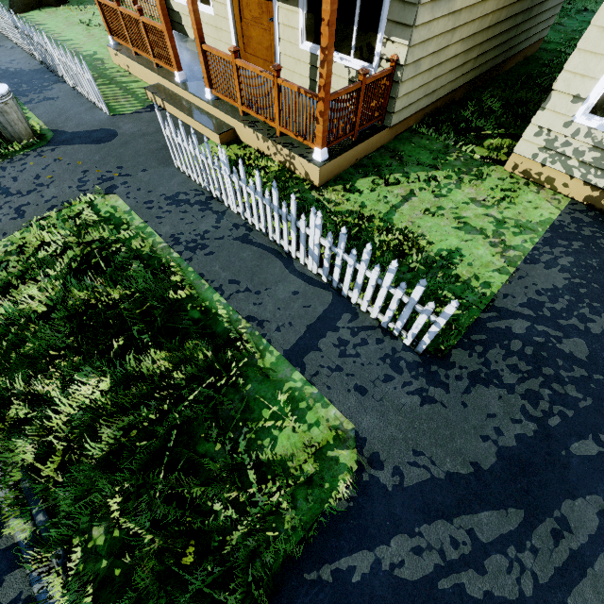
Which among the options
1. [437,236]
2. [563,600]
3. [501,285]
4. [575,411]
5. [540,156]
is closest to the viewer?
[563,600]

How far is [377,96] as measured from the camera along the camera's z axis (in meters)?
5.41

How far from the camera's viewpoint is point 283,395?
3.44m

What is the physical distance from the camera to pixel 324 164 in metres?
5.19

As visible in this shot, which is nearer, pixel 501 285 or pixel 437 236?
pixel 501 285

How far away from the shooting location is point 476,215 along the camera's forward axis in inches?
199

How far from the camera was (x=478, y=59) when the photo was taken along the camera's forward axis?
6902mm

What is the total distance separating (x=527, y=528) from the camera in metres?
2.79

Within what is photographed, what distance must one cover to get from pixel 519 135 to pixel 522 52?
4386 millimetres

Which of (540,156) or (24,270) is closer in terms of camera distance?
(24,270)

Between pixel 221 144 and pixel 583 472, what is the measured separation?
24.4 ft

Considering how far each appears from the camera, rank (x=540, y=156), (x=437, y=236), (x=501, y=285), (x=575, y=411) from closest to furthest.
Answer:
(x=575, y=411) < (x=501, y=285) < (x=437, y=236) < (x=540, y=156)

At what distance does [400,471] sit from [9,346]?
187 inches

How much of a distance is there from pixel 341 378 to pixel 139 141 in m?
6.51

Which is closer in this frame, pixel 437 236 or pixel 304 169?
pixel 437 236

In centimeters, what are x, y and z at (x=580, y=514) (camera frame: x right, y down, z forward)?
(263, 201, 285)

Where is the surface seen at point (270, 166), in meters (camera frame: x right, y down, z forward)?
(-0.61, -2.63, 5.86)

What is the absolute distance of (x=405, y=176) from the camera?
5652mm

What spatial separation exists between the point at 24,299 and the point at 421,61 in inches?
288

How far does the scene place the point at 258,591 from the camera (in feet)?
8.45

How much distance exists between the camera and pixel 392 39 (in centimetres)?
499

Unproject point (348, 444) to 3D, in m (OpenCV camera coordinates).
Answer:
(0.49, 1.50, 3.18)

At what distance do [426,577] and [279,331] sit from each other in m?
2.73
